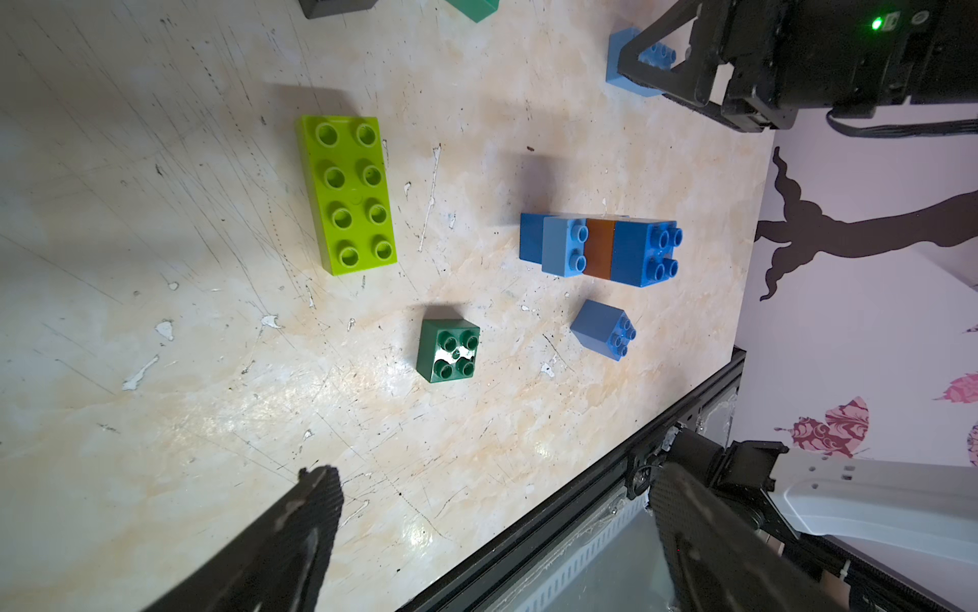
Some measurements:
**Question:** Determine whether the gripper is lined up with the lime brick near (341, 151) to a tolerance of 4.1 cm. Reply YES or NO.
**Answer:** NO

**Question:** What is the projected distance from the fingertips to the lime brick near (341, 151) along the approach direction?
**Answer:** 9.6 cm

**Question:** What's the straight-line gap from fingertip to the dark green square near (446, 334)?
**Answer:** 11.2 cm

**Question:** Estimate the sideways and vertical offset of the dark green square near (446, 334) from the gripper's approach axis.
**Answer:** left by 2.7 cm, then down by 2.2 cm

